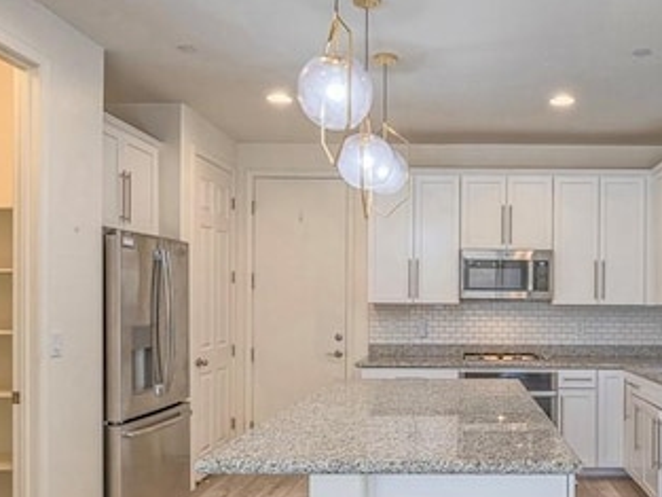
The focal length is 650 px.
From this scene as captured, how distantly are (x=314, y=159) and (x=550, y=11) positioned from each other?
322 centimetres

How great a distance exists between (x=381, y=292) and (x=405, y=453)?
11.0 feet

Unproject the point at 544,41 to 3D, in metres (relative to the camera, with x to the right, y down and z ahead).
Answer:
(1.12, -1.08, 3.33)

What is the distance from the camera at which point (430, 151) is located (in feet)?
18.5

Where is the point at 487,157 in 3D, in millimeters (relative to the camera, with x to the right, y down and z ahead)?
(1373, -785, 5570)

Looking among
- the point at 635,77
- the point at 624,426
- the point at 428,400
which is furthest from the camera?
the point at 624,426

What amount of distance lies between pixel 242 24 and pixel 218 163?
89.8 inches

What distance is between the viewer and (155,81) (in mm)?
4530

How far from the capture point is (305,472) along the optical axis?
1842mm

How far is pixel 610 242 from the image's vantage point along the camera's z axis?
16.1ft

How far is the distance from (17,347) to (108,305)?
1.86 ft

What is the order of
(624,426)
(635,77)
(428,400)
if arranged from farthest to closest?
1. (624,426)
2. (635,77)
3. (428,400)

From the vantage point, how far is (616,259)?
16.0 feet

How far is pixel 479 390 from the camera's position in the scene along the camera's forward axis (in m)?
3.23

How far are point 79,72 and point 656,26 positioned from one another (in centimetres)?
295

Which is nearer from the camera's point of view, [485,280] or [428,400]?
[428,400]

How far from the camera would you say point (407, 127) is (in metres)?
5.28

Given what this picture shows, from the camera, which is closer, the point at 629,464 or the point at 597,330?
the point at 629,464

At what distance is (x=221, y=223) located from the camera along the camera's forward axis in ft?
18.6

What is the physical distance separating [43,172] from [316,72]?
172 centimetres

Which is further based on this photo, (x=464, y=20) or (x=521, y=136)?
(x=521, y=136)

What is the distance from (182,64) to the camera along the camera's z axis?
4.14 m

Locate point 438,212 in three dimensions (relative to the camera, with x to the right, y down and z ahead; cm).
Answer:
(88, -28, 518)
